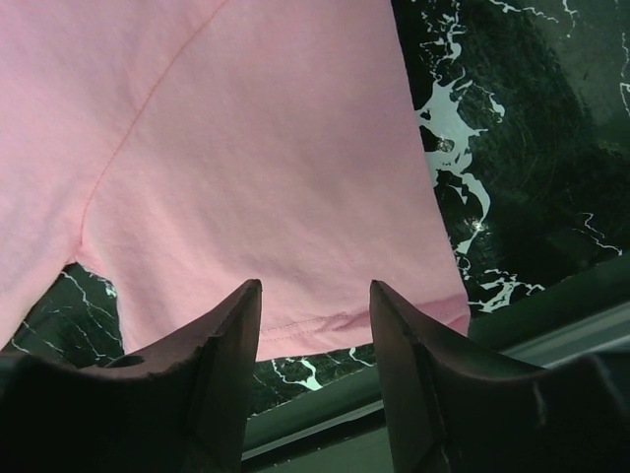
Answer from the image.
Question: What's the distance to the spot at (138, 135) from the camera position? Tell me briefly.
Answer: The spot at (138, 135) lies at roughly 17.4cm from the camera.

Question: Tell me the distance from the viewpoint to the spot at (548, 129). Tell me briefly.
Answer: The distance between the lens and the spot at (548, 129) is 14.8cm.

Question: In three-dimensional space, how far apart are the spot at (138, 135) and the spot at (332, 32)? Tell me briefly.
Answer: Measured in 3D, the distance from the spot at (138, 135) to the spot at (332, 32) is 9.7cm.

